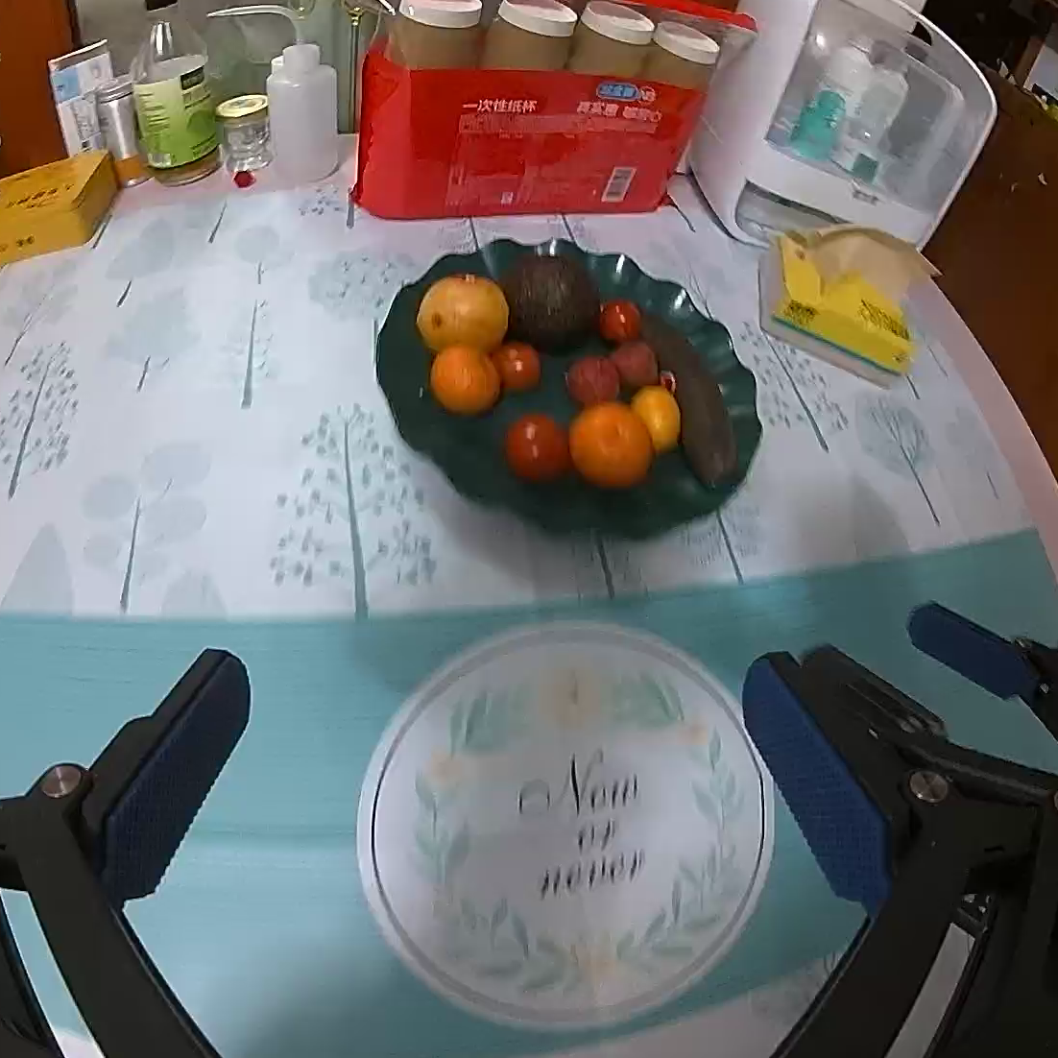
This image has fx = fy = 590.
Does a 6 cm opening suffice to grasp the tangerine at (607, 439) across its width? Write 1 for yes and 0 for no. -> 1
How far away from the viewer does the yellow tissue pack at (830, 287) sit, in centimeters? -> 39.4 cm
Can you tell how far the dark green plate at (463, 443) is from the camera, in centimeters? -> 33.0 cm
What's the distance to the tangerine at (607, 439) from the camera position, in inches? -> 12.2 in
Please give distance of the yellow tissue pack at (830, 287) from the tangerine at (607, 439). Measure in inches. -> 10.3 in
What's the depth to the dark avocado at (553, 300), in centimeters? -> 33.5 cm
